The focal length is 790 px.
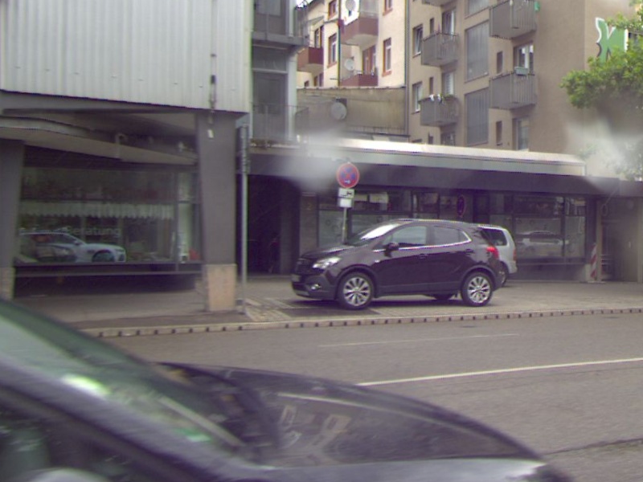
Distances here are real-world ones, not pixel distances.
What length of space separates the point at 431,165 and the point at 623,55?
6.04 metres

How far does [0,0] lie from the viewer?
500 inches

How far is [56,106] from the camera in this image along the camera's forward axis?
519 inches

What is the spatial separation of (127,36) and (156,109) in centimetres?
161

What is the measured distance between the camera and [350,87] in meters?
39.4

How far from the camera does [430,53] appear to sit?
35.1 metres

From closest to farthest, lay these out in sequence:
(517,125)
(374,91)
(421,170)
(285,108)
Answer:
(421,170) < (285,108) < (517,125) < (374,91)

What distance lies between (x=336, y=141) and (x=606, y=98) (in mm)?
8110

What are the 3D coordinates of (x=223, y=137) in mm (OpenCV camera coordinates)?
(-1594, -1687, 13969)

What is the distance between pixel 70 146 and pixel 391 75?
1132 inches

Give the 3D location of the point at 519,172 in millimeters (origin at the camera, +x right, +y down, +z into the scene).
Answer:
(5935, -1986, 23106)

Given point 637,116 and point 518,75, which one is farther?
point 518,75

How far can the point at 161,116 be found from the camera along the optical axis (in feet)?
50.9

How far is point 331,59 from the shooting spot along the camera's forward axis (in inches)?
1914

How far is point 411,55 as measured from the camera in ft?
129

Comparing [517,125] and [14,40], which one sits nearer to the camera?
[14,40]

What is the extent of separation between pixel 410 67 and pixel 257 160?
70.1ft

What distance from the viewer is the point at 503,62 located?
30977 millimetres

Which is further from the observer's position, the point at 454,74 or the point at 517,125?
the point at 454,74

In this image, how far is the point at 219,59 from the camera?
13.7m

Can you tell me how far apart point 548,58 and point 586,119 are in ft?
10.1

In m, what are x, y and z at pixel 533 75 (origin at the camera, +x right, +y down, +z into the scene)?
(7.97, -6.05, 28.96)

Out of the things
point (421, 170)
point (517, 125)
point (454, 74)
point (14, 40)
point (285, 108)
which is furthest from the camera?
point (454, 74)
